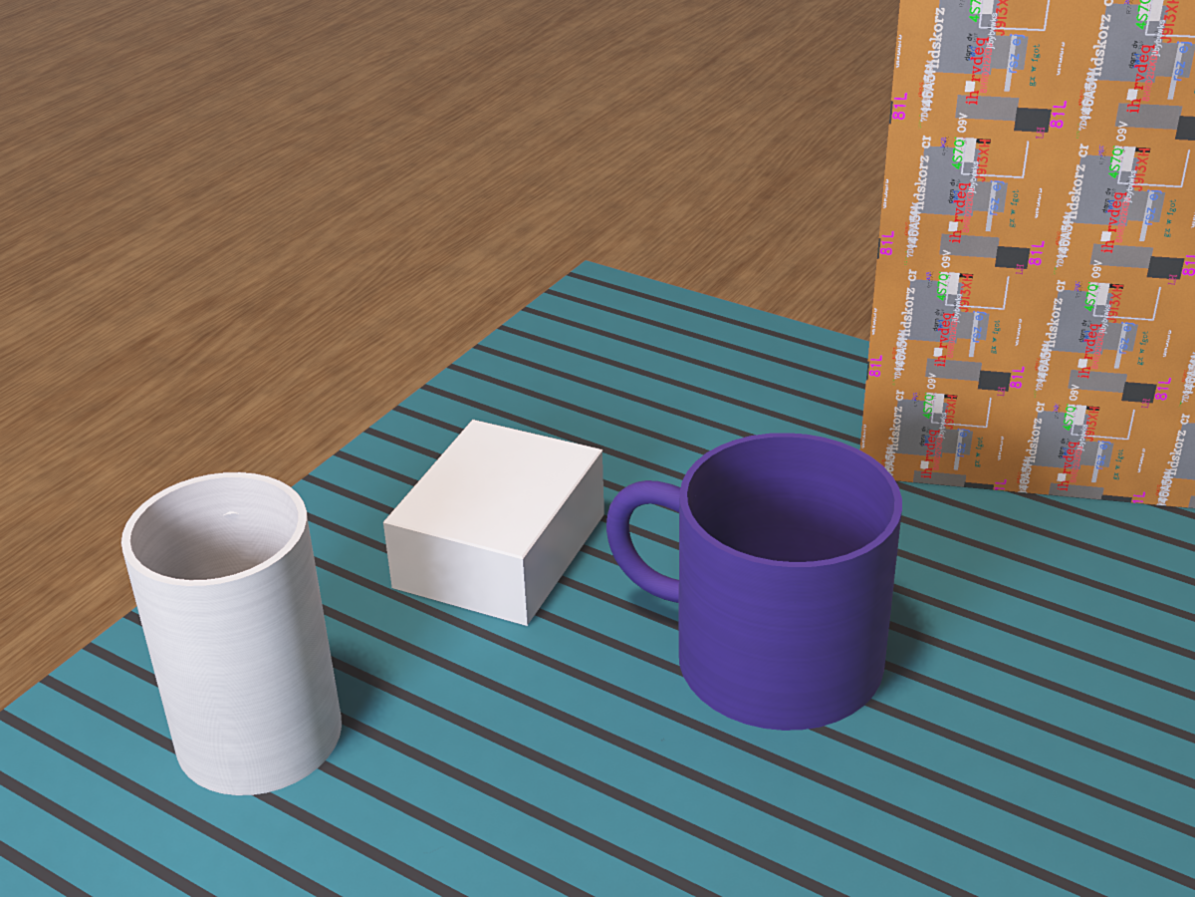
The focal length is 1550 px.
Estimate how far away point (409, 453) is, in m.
0.796
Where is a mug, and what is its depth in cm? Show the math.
Position in the image: (767, 611)
Edges: (722, 444), (841, 718)
Size in the image = sqrt((841 - 722)^2 + (718 - 444)^2) = 299 px
Actual size ≈ 12.2 cm
Depth = focal length * actual size / size in the image = 1550 * 12.2 / 299 = 63.2 cm
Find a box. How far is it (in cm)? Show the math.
Position in the image: (496, 520)
Edges: (408, 494), (582, 543)
Size in the image = sqrt((582 - 408)^2 + (543 - 494)^2) = 181 px
Actual size ≈ 8.5 cm
Depth = focal length * actual size / size in the image = 1550 * 8.5 / 181 = 72.8 cm
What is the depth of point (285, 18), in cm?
386.5
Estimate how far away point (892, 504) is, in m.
0.618
